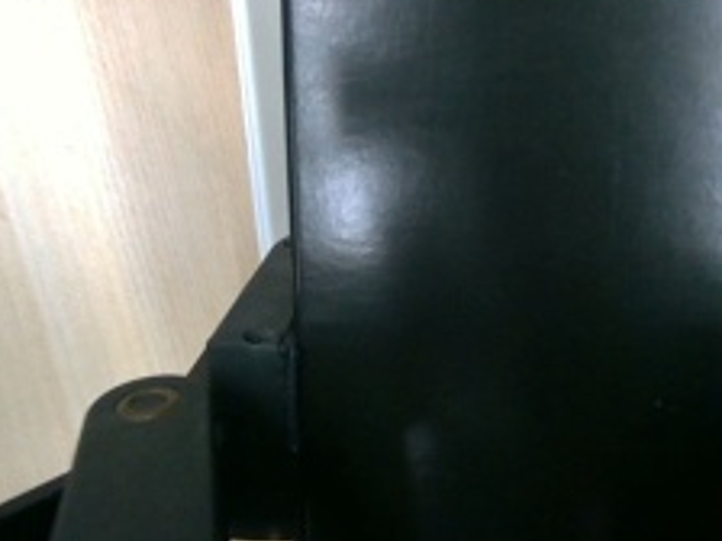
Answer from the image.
<question>Tell me the distance between the camera and the glossy black block near (552, 91). Report lengths in m. Leave out the unit.</question>
<answer>0.069</answer>
<question>Point (427, 339) — depth, in m? Leave out the unit.</question>
<answer>0.076</answer>
<question>So is point (526, 46) further from the camera than 0.14 meters, would you say? (yes/no)</question>
<answer>No.</answer>
<question>I'd like the distance from the camera to point (517, 4). Report lengths in m. Leave out the unit.</question>
<answer>0.067</answer>
